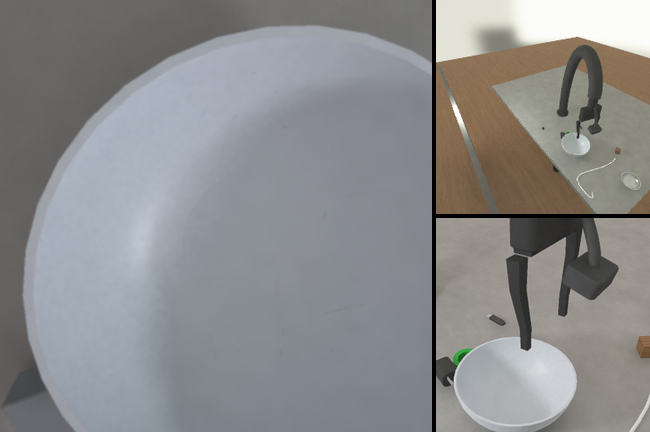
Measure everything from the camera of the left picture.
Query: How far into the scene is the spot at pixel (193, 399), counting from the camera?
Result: 21.4 cm
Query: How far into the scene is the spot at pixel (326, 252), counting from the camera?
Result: 22.7 cm
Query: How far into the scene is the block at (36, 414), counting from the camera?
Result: 20.9 cm
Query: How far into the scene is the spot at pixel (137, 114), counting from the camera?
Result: 16.7 cm
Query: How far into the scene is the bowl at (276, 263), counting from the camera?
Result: 22.6 cm
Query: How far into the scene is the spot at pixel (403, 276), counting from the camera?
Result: 21.7 cm
